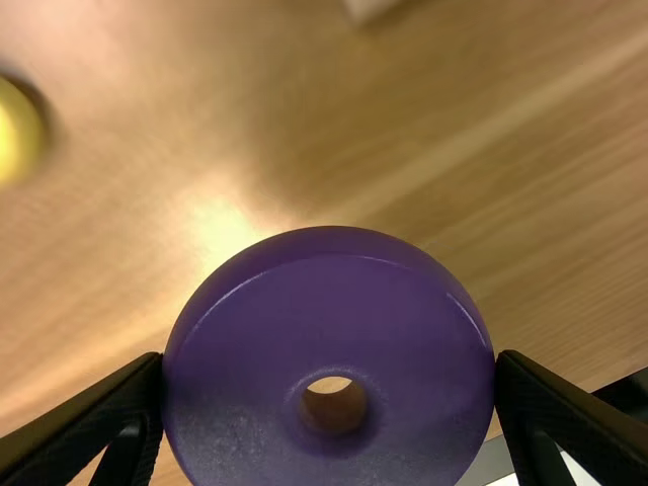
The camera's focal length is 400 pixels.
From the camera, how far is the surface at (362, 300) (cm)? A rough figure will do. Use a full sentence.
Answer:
The distance between the lens and the surface at (362, 300) is 8 centimeters.
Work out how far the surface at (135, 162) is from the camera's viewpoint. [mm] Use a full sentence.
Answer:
The surface at (135, 162) appears at a camera distance of 183 millimeters.
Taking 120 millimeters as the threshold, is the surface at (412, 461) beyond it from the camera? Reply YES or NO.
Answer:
NO
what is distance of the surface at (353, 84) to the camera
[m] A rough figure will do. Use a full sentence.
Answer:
The camera sees the surface at (353, 84) at a depth of 0.18 meters.
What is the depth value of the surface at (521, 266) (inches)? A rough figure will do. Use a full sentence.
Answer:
The estimated depth of the surface at (521, 266) from the camera is 8 inches.
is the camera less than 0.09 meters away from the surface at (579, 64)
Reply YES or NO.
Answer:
NO
